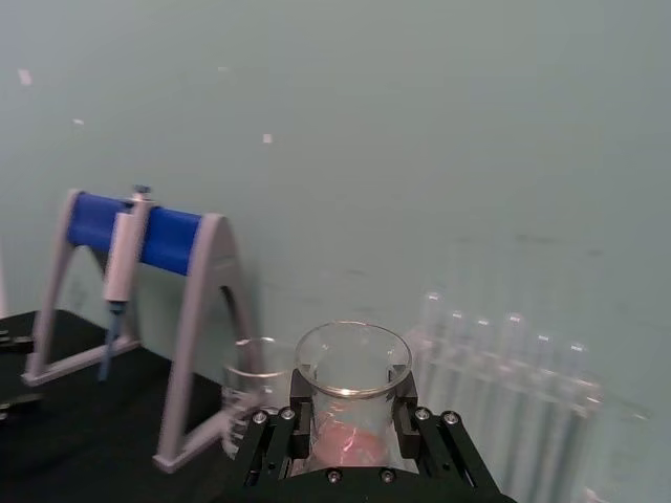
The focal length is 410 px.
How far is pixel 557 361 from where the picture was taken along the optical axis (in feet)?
1.194

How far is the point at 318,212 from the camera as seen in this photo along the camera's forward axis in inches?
18.86

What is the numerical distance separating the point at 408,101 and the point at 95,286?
673 mm

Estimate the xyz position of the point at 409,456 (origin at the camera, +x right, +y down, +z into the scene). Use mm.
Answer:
(26, 70, 141)

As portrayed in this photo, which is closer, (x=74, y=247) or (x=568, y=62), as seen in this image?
(x=568, y=62)

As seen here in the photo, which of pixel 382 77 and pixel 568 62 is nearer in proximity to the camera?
pixel 568 62

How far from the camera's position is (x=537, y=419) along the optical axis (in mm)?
377

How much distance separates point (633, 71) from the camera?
306mm

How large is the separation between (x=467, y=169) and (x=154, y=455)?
453mm

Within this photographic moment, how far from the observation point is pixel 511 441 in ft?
1.294

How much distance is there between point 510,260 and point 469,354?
0.314 ft

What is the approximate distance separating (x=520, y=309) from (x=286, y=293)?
0.274 meters

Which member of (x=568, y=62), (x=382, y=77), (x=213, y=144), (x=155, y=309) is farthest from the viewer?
(x=155, y=309)

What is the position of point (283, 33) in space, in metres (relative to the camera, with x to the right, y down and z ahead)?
(-0.056, -0.249, 0.465)

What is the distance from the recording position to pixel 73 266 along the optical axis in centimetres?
79.7

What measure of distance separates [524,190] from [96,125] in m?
0.670

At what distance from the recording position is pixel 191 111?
564mm

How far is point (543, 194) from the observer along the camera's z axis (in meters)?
0.351

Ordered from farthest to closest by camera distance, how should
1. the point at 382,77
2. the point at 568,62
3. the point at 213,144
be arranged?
the point at 213,144 → the point at 382,77 → the point at 568,62

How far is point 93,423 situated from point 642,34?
674 millimetres

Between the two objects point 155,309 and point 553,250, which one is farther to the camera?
point 155,309

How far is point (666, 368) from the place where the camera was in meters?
0.326

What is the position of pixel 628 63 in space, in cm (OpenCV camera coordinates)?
(22.2, -14.2, 30.7)
